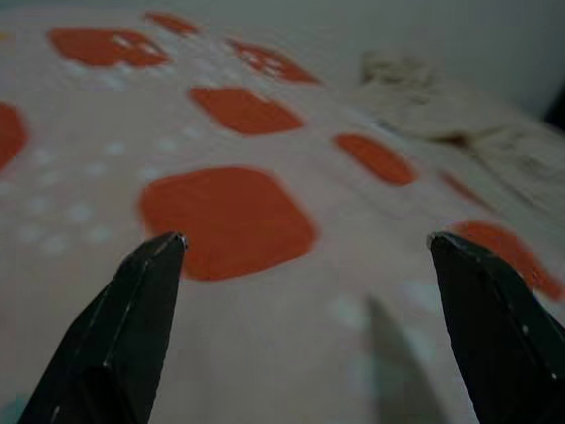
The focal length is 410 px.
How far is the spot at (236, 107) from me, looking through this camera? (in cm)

Approximately 22.1 centimeters.

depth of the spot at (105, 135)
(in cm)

The depth is 17.3 centimeters.

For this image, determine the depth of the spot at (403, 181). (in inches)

Estimated at 7.8 inches.

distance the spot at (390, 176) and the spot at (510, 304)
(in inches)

They're about 5.0 inches apart.

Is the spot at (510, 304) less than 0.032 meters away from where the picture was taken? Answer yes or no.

no

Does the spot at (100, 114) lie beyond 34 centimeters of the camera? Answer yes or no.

no

